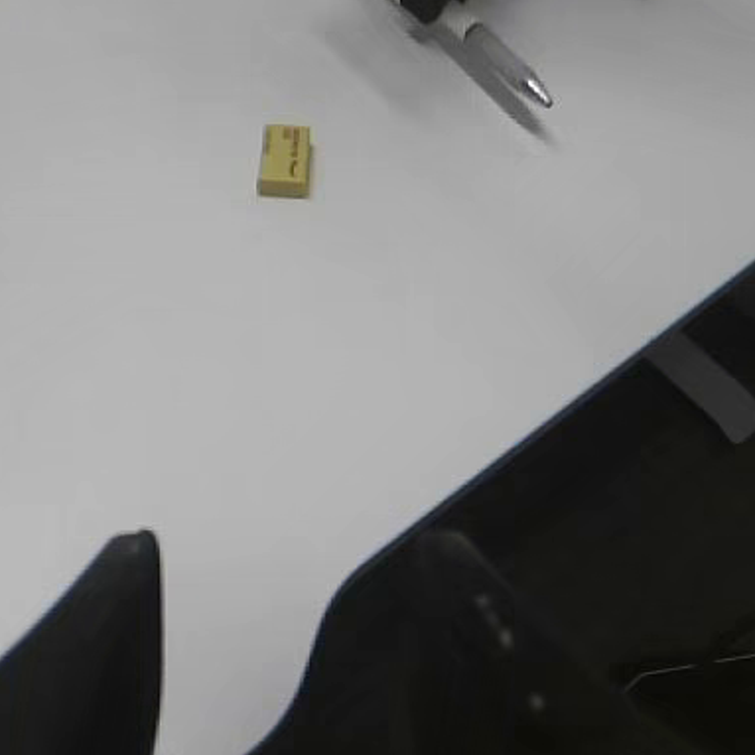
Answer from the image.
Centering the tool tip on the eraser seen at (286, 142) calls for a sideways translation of 0.6 centimeters right.
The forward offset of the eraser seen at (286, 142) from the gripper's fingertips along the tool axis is 32.4 centimeters.
